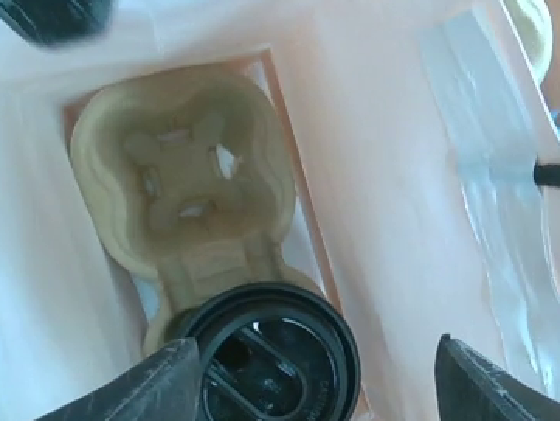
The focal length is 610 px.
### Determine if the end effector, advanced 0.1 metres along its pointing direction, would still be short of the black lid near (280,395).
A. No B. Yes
A

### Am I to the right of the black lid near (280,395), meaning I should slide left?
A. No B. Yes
B

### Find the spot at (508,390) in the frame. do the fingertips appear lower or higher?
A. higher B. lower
A

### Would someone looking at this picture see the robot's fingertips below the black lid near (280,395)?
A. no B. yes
A

